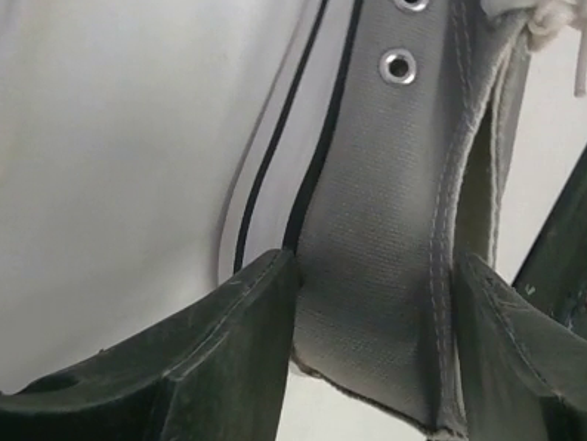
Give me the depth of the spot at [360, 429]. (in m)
0.238 meters

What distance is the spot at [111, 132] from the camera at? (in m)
0.149 meters

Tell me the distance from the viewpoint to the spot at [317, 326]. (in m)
0.161 meters

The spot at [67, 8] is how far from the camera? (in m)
0.137 meters

